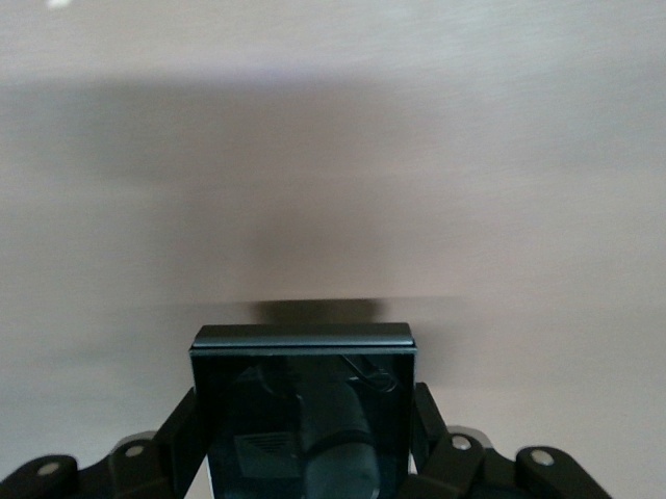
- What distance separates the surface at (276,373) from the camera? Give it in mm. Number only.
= 129
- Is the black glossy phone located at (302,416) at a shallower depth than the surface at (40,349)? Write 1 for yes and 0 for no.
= 1
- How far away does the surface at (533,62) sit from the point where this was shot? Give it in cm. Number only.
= 12.4
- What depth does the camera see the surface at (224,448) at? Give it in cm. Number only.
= 13.9
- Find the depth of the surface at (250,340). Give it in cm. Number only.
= 12.8
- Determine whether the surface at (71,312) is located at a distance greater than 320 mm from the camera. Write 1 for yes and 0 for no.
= 0
